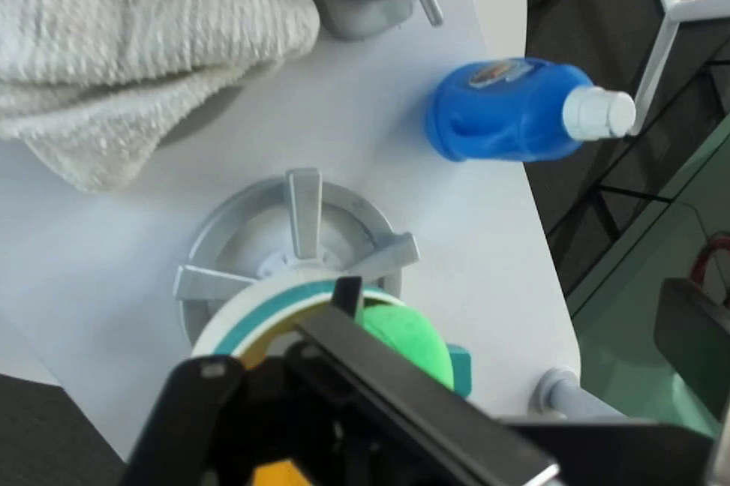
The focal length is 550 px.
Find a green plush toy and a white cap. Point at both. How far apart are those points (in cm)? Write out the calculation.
Green plush toy: pixel (395, 323), depth ≈ 24.2 cm
White cap: pixel (598, 109), depth ≈ 24.7 cm
Difference across the image ≈ 13.1 cm
Depth difference = 24.7 - 24.2 = 0.5 cm
Straight-line distance = sqrt(difference across the image^2 + depth difference^2) = sqrt(13.1^2 + 0.5^2) = 13.1 cm
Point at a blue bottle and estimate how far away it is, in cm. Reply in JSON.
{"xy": [518, 108], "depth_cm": 26.9}
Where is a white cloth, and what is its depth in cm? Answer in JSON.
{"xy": [88, 37], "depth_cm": 21.1}
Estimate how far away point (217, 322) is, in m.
0.26
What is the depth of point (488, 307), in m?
0.40
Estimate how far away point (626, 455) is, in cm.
8.6
